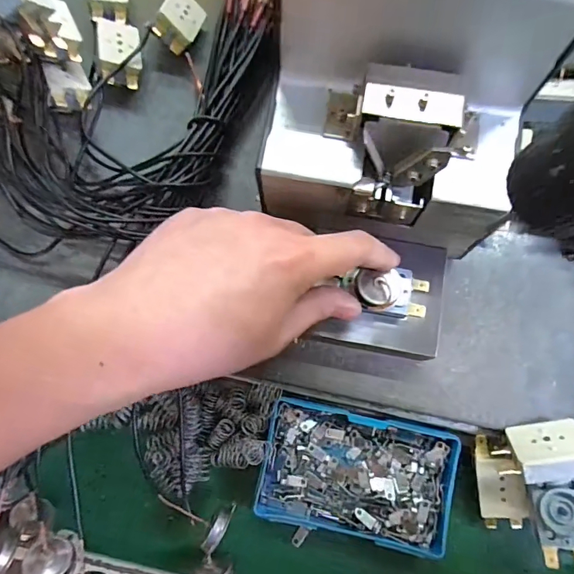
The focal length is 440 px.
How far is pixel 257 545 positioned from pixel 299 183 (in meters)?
0.23

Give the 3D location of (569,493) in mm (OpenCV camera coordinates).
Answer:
(156, 114, 241)

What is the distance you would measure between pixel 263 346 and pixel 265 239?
0.05 meters

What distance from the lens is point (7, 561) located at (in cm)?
23.1

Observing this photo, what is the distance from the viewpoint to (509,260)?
28.6 cm

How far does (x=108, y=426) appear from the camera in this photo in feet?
0.94

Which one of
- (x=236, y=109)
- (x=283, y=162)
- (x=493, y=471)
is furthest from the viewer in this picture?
(x=236, y=109)

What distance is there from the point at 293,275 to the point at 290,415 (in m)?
0.12

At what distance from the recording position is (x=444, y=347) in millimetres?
273

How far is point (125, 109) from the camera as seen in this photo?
1.033 feet

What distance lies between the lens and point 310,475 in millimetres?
279

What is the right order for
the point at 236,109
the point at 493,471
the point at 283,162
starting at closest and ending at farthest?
the point at 283,162 < the point at 493,471 < the point at 236,109

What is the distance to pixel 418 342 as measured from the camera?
25.1cm

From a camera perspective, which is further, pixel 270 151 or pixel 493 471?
pixel 493 471

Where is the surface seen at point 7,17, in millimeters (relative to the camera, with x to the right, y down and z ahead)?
(-141, -136, 219)

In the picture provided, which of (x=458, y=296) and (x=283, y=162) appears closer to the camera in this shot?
(x=283, y=162)

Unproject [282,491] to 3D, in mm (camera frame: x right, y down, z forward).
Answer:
(-3, 129, 275)

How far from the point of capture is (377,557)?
272mm

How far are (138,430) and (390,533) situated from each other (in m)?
0.17

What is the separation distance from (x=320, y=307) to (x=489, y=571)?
20.6 centimetres

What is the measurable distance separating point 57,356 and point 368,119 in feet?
0.53

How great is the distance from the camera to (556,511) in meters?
0.24
